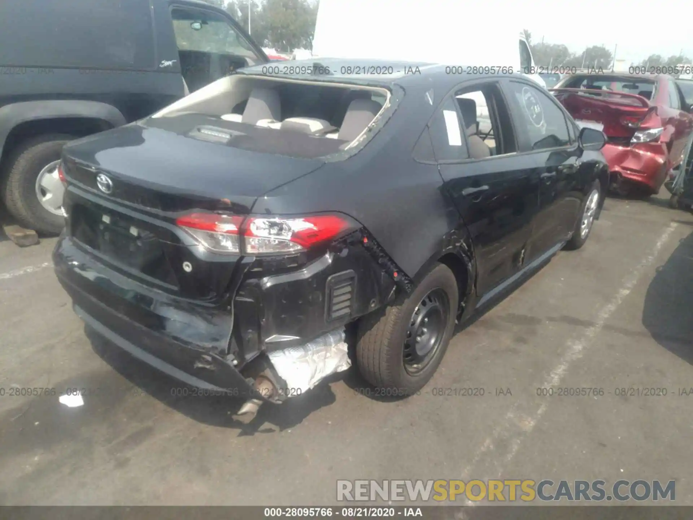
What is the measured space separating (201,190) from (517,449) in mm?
1965

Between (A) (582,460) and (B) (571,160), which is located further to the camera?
(B) (571,160)

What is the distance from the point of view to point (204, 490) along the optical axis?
239cm

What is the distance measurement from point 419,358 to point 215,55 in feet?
15.1

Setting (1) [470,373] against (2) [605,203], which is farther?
(2) [605,203]

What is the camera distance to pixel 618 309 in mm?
4336

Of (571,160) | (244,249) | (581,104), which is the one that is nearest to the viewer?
(244,249)

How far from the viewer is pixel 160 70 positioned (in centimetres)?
509

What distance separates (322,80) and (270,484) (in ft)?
6.82

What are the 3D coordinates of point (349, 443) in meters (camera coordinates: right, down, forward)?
(0.02, 0.90, 2.71)

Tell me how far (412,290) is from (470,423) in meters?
0.84

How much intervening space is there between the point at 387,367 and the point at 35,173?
3.58m

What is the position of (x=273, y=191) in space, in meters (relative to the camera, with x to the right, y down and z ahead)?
(-0.28, -0.26, 2.14)

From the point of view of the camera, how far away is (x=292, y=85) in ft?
10.9

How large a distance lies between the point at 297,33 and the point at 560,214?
34910mm

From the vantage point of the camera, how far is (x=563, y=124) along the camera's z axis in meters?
4.38

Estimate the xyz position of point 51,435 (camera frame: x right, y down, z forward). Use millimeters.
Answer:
(-1411, 839, 2652)

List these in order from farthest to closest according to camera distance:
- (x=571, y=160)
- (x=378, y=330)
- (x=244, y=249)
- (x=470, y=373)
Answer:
(x=571, y=160), (x=470, y=373), (x=378, y=330), (x=244, y=249)

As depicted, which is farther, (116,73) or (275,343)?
(116,73)

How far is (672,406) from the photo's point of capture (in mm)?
3188

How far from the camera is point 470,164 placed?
3.04 meters

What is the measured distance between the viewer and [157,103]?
16.8ft

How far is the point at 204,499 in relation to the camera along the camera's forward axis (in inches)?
92.7
